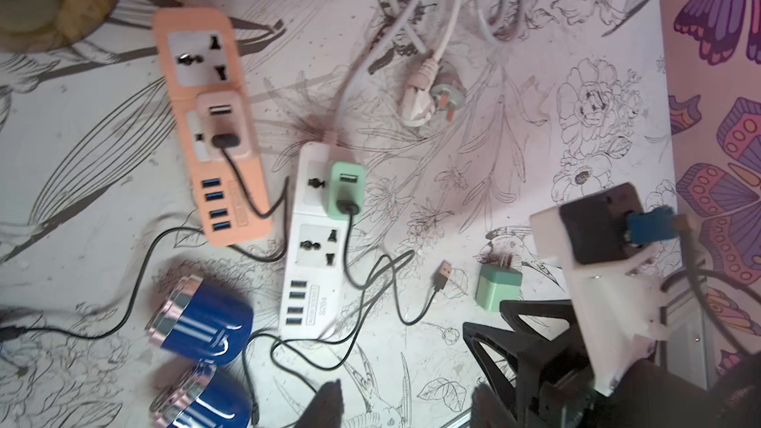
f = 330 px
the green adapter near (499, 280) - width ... 4.7 centimetres
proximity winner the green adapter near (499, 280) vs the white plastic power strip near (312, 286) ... The white plastic power strip
